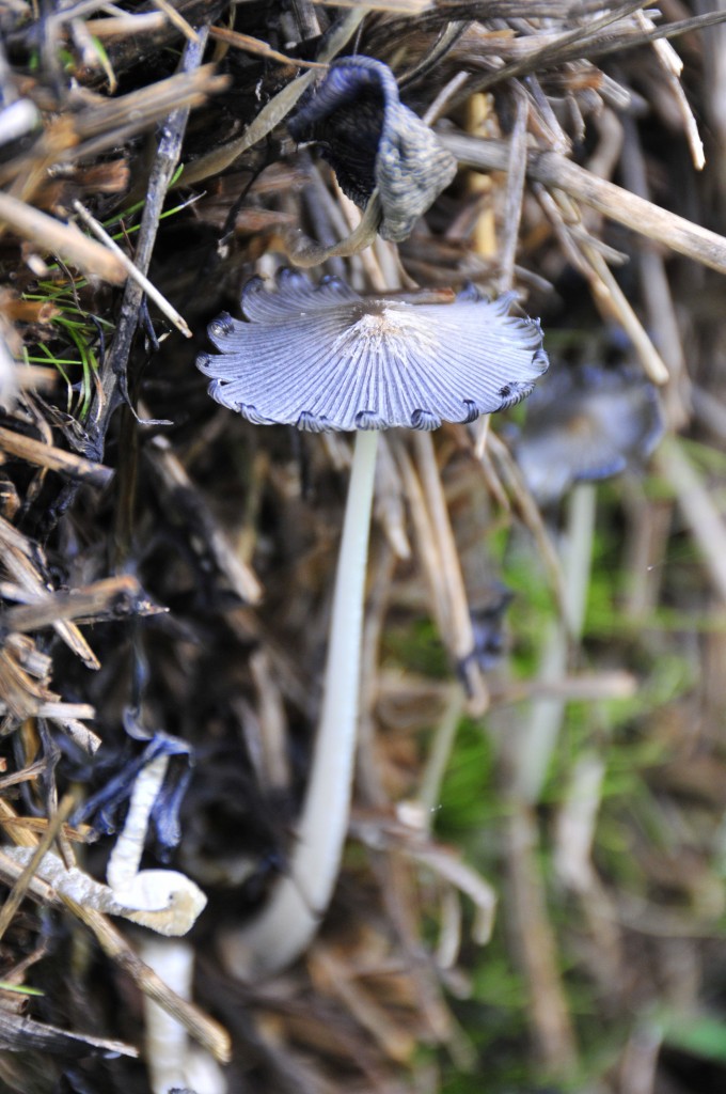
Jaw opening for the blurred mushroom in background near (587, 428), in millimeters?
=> 26 mm
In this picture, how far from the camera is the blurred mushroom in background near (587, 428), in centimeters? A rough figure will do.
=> 23 cm
